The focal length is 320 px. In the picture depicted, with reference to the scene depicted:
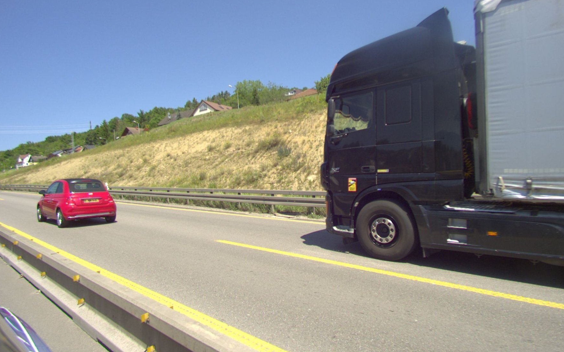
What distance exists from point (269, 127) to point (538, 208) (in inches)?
956

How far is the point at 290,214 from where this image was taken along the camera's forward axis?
12437 mm

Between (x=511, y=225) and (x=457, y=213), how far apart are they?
66 cm

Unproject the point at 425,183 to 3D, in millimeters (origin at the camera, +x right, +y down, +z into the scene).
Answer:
(2277, 113, 5115)

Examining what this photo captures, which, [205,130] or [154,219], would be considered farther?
[205,130]

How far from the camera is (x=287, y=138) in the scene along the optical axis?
23.7 meters

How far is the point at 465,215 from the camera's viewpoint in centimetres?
471

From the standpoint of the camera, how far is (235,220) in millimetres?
10874

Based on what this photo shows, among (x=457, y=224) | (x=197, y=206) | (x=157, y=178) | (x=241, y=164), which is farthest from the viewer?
(x=157, y=178)

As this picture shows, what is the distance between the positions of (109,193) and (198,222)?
2.78 metres

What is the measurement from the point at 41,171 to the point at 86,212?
70378mm

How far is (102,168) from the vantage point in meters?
42.0

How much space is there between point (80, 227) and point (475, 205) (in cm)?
923

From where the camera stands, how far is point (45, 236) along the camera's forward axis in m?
8.51

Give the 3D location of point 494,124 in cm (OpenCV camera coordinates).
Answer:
(292, -69, 442)

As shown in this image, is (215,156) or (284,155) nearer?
(284,155)

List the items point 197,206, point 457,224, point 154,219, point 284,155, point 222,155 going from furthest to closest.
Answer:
point 222,155, point 284,155, point 197,206, point 154,219, point 457,224

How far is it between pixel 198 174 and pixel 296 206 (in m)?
14.5

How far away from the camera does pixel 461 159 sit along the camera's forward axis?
4.72 m

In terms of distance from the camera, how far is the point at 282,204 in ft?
39.2

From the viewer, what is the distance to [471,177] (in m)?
4.57

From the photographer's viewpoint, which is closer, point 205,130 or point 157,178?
point 157,178

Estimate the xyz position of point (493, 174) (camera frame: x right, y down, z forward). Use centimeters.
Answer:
(295, -2, 449)
